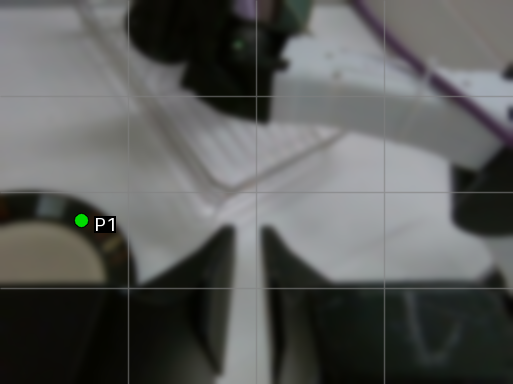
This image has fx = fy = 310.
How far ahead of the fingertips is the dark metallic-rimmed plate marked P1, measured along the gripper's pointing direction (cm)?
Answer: 12.2 centimetres
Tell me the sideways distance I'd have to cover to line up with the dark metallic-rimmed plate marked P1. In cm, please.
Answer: 19.7 centimetres left
